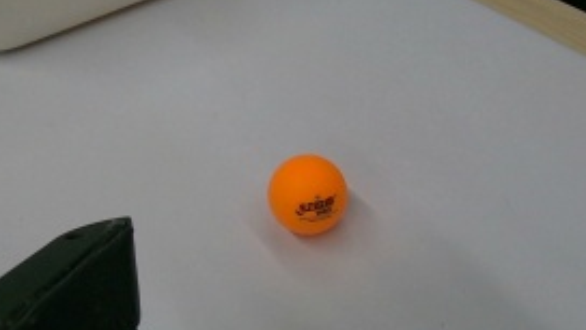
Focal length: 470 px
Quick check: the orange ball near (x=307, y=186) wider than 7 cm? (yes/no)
No.

